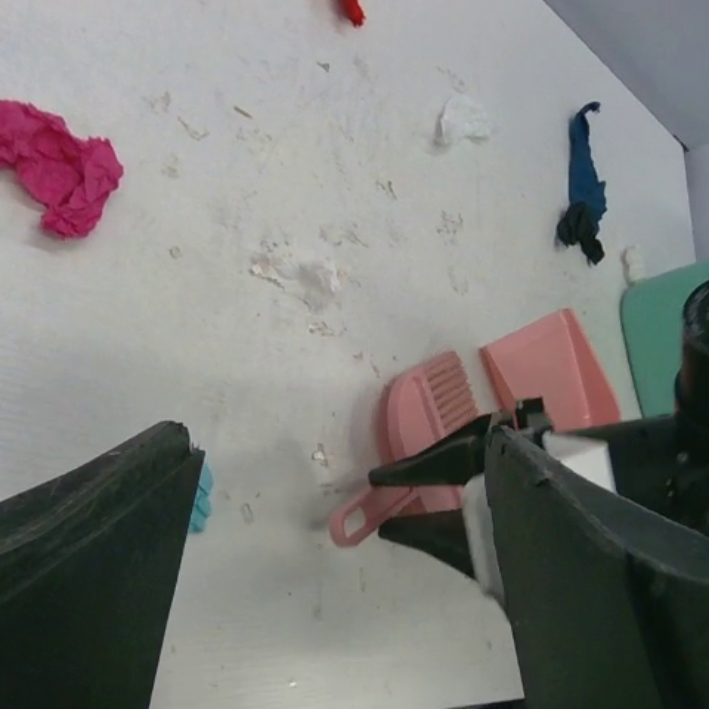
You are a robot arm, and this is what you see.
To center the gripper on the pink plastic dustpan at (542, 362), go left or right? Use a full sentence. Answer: To line up with the pink plastic dustpan at (542, 362), the gripper must shift right.
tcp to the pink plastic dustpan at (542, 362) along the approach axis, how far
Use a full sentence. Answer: The forward offset of the pink plastic dustpan at (542, 362) from the gripper's fingertips along the gripper's axis is 27.6 cm.
